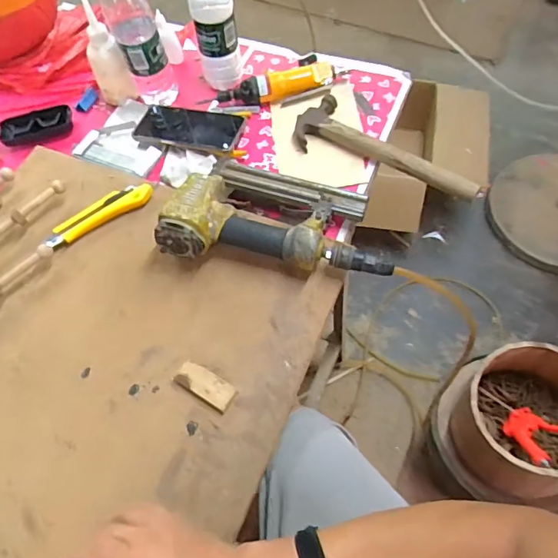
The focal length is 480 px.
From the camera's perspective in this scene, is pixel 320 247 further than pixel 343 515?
Yes

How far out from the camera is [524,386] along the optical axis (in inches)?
32.45

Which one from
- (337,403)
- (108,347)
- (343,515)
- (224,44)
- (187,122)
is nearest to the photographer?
(343,515)

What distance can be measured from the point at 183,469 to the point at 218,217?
28.0cm

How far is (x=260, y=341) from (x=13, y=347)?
29.0 centimetres

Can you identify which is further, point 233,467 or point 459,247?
point 459,247

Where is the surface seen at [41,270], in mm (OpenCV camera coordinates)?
(-300, -11, 608)

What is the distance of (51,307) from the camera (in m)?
0.585

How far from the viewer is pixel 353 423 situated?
3.557 ft

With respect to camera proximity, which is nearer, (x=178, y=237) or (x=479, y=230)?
(x=178, y=237)

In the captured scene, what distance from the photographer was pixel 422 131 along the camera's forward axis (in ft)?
4.509

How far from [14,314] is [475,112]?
105.6 cm

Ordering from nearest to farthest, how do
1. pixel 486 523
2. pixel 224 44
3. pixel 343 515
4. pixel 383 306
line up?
pixel 486 523
pixel 343 515
pixel 224 44
pixel 383 306

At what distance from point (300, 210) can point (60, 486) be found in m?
0.402

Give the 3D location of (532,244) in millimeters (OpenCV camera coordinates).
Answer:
(671, -93, 1272)

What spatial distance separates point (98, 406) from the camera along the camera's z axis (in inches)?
20.59

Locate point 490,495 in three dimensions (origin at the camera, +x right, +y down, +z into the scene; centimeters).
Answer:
(35.2, 36.0, 79.8)

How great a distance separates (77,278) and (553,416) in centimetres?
77.6

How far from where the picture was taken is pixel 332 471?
490 millimetres

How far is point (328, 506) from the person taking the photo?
478 millimetres

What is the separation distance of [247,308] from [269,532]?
0.240 metres

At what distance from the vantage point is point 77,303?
587 millimetres

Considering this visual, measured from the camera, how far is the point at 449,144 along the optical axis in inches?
45.99
